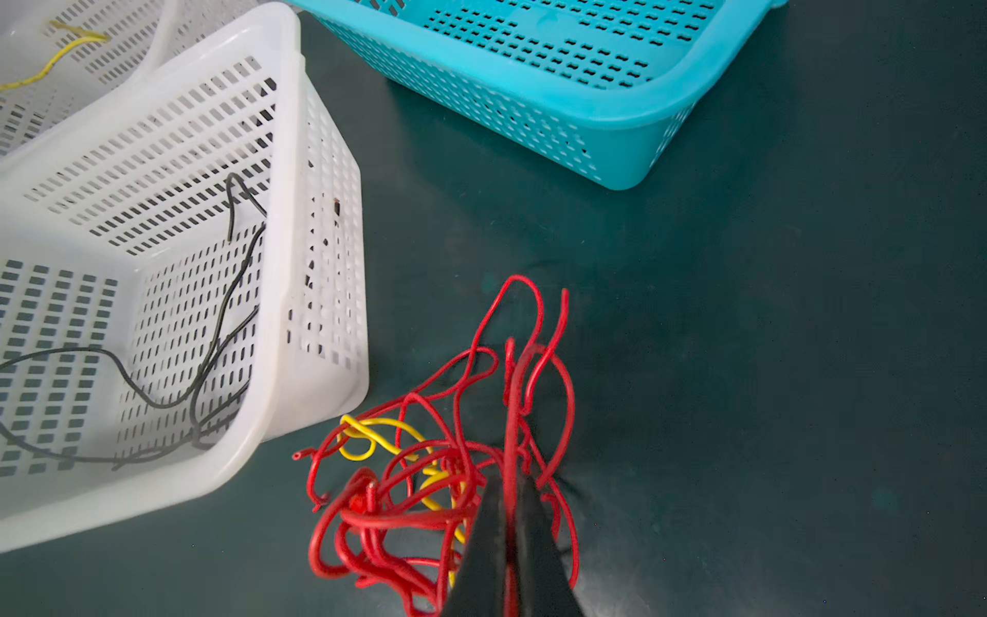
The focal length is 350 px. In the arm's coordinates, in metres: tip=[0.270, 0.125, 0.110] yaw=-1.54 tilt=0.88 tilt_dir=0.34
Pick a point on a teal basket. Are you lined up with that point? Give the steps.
Teal basket: at (614, 115)
Where the gripper would land if lowered straight down: (571, 471)
Offset right in the picture ≈ 0.039 m
Offset up in the picture ≈ 0.123 m
Picture right, in the arm's axes = (cos(yaw), sin(yaw)) = (cos(-1.54), sin(-1.54)) = (0.031, -1.000)
Picture up, in the arm's axes = (-sin(yaw), cos(yaw)) = (1.000, 0.031)
Move = offset right * picture right + offset up * picture up = 0.039 * (0.031, -1.000) + 0.123 * (1.000, 0.031) = (0.124, -0.035) m
New position = tip + move = (0.270, 0.125) + (0.124, -0.035) = (0.394, 0.090) m
Distance to move = sqrt(0.124^2 + (-0.035)^2) = 0.129 m
Lined up (within 0.02 m)? 0.129 >= 0.02, so no
